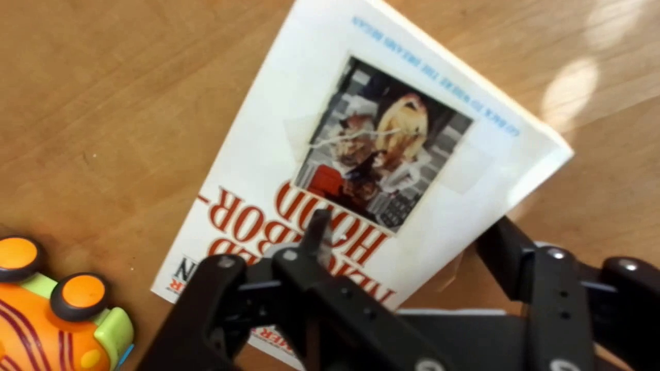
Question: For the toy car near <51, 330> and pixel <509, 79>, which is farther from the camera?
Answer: It's the toy car near <51, 330>.

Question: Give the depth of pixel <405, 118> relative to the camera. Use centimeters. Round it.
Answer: 14 cm or so.

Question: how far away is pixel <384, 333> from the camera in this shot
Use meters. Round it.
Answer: 0.08 m.

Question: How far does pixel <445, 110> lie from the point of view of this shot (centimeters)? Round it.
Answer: The depth is 13 cm.

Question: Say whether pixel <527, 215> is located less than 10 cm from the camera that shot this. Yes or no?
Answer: no

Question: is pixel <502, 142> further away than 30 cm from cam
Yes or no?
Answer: no

